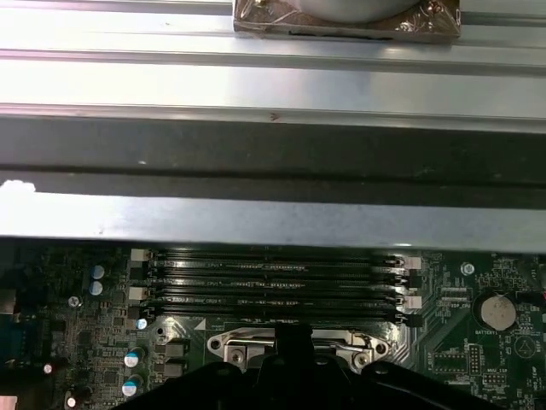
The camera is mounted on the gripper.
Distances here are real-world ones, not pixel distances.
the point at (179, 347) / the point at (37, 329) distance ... 83 mm
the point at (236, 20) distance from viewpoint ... 231 mm
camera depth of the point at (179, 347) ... 186 mm
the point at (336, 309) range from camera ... 193 mm
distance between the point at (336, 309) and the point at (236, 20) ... 200 mm
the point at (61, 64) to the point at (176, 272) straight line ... 170 mm
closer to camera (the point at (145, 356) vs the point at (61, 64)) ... the point at (145, 356)
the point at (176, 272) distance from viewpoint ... 193 mm
